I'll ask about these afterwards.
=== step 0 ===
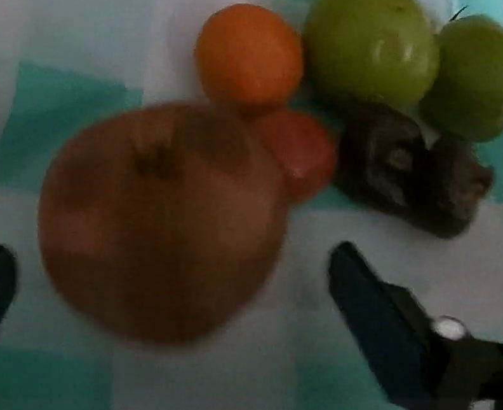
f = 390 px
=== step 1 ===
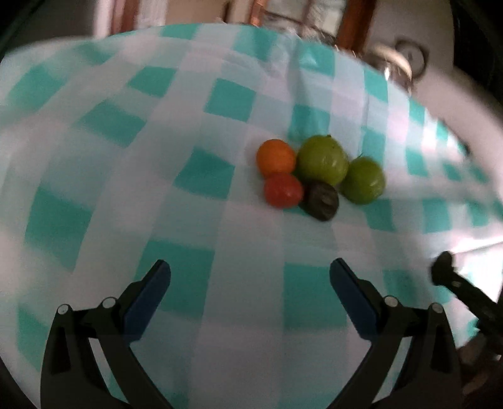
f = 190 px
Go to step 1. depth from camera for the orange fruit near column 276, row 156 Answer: 0.192m
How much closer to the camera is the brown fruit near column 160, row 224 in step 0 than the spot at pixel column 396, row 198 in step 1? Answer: 0.154m
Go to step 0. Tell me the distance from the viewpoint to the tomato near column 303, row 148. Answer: 0.131m
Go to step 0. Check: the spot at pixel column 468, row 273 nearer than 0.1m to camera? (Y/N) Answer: N
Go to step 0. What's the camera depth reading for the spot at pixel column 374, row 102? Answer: 0.141m
